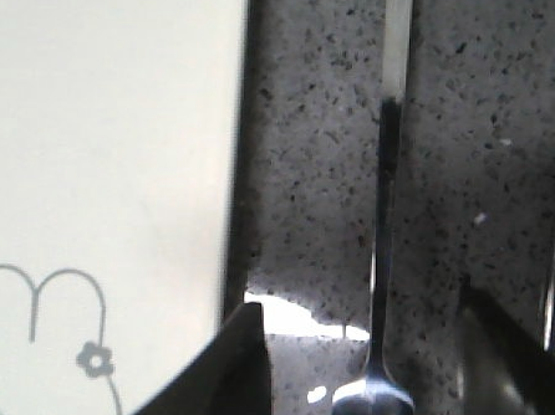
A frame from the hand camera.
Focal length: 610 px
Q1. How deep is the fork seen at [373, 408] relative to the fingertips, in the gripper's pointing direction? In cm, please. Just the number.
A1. 4.5

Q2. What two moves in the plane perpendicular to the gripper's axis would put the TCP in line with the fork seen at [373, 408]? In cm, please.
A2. right: 0.3 / down: 5.5

